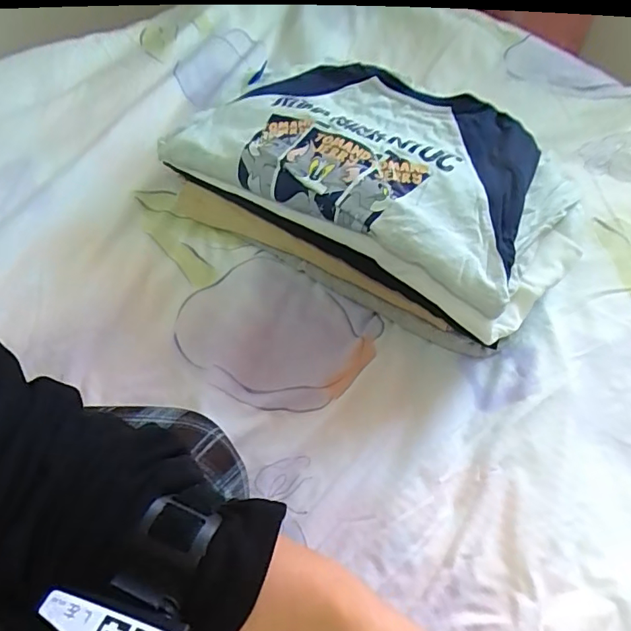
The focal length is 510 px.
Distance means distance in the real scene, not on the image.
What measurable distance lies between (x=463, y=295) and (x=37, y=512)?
342 mm

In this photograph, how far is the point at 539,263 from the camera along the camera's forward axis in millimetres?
484

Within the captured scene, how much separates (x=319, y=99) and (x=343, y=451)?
14.56 inches

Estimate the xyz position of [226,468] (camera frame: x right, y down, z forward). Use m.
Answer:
(-0.059, 0.101, 0.333)

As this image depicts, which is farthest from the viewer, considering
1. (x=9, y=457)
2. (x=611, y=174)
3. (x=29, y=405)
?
(x=611, y=174)

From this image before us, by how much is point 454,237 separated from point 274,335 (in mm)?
194

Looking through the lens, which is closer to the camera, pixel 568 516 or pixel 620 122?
pixel 568 516

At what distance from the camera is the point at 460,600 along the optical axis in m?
0.389

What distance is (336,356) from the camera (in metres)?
0.499

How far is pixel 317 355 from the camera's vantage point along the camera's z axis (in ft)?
1.629

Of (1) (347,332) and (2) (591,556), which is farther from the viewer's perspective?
(1) (347,332)

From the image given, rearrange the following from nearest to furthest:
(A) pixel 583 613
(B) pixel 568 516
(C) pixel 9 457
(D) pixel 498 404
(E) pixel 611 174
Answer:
(C) pixel 9 457, (A) pixel 583 613, (B) pixel 568 516, (D) pixel 498 404, (E) pixel 611 174

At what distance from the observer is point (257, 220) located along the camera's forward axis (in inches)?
20.98

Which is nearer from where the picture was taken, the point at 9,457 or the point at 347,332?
the point at 9,457

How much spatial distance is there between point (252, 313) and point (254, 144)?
166 mm

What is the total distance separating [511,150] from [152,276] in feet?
1.318

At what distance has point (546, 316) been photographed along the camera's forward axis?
1.722 feet

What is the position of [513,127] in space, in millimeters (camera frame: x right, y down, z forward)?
(214, -204, 548)

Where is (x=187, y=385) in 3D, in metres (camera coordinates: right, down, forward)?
(-0.119, 0.065, 0.471)

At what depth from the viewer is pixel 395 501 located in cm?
42.1

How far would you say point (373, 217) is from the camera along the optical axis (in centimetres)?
45.1

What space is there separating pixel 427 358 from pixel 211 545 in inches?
12.75

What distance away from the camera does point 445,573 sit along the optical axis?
39.0 centimetres
